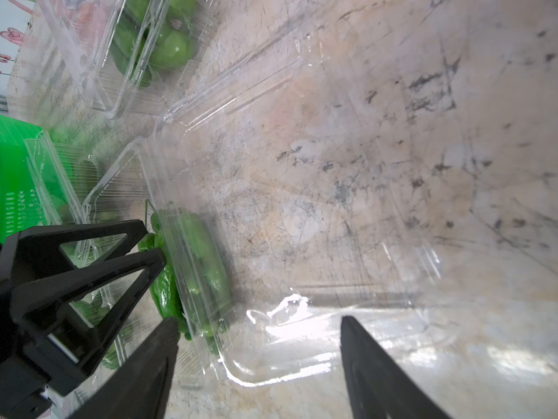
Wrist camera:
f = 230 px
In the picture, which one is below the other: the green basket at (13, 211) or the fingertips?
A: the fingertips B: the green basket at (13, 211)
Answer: A: the fingertips
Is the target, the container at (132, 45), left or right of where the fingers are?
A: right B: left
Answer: B: left
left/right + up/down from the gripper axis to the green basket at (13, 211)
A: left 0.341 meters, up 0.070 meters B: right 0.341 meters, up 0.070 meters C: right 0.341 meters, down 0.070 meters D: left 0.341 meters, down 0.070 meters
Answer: D: left 0.341 meters, down 0.070 meters
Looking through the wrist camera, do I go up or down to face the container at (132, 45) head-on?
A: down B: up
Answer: B: up
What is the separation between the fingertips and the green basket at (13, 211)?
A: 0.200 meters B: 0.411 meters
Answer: B: 0.411 meters
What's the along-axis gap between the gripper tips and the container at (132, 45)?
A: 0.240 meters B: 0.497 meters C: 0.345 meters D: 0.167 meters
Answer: D: 0.167 meters
